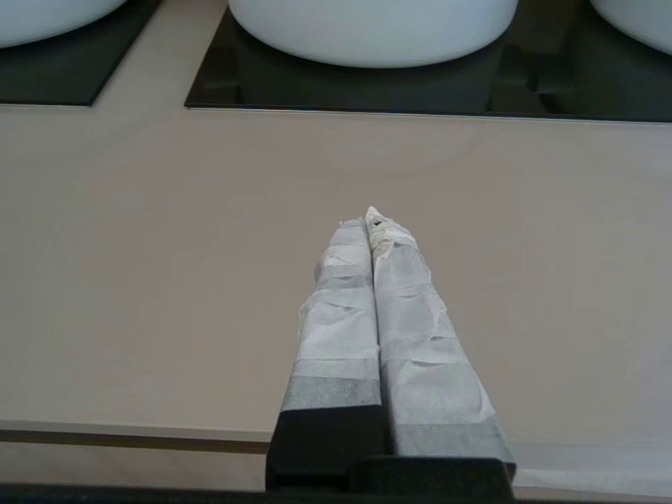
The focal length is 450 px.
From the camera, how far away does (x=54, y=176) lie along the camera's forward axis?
331mm

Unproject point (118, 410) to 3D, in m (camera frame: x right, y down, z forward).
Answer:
(-0.109, 0.080, 0.224)

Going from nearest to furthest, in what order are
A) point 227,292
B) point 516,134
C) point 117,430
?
1. point 117,430
2. point 227,292
3. point 516,134

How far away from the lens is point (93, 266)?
279 mm

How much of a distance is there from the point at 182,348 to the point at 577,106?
358mm

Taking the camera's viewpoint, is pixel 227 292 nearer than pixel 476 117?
Yes

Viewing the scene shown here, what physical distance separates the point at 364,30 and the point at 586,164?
0.206m

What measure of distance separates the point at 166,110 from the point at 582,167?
1.091 feet

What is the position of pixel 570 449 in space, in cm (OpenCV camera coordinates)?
(11.1, 9.3, 21.1)

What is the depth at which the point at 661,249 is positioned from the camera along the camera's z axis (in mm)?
284

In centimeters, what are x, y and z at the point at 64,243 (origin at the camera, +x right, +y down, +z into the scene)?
(-17.7, -0.6, 29.1)

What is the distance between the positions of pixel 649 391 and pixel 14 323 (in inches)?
13.63

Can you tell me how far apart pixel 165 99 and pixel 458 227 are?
0.272 metres

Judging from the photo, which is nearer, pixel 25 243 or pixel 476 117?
pixel 25 243

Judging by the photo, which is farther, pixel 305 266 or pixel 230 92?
pixel 230 92

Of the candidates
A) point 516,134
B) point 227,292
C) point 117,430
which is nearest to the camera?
point 117,430

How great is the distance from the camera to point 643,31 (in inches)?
16.58

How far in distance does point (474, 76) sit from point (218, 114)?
0.743 feet

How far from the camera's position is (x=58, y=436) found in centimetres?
21.7

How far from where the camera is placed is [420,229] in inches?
11.61

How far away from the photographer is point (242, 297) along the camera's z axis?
0.868 ft

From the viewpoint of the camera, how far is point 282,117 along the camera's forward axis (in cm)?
37.0

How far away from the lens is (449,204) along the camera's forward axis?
309 millimetres
